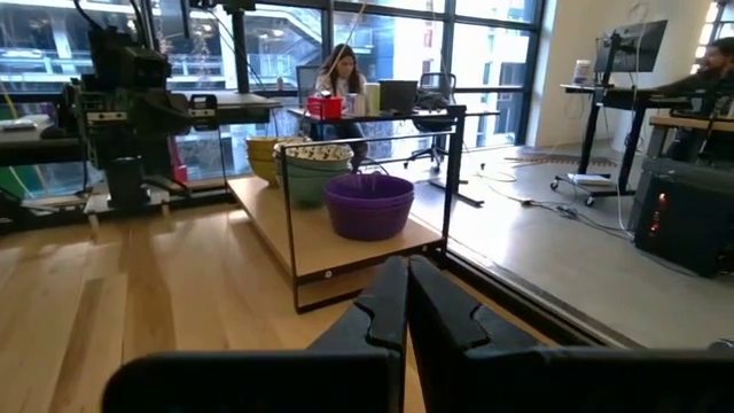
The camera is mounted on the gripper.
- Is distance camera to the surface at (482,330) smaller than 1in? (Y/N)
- N
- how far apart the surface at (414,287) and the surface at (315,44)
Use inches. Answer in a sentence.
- The real-world distance between the surface at (414,287) and the surface at (315,44) is approximately 144.8in.
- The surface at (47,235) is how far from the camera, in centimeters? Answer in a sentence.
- The z-distance from the camera to the surface at (47,235) is 56.6cm.
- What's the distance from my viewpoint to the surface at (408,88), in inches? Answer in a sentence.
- The distance between the lens and the surface at (408,88) is 107.7in.
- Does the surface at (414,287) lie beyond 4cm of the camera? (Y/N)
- Y
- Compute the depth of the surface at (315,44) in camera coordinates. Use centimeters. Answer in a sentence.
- The surface at (315,44) lies at roughly 339.8cm from the camera.
